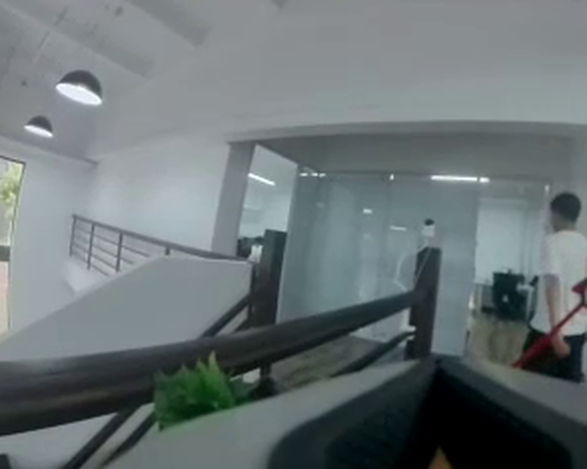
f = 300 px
Prompt: Is the gap between the camera and the point at (392,12) smaller than 10 feet?
Response: Yes

Prompt: Is the gap between the camera and the point at (512,22) smaller than 2 feet?
Response: No

Prompt: Is the gap between the camera and the point at (188,254) smaller than 5 feet?
Response: No

Prompt: Is the gap between the camera and the point at (276,134) smaller than 5 feet?
Response: No

Prompt: Is the gap between the camera and the point at (290,144) smaller than 7 feet?
Response: No

Prompt: Is the gap between the camera and the point at (338,130) smaller than 5 feet?
Response: No

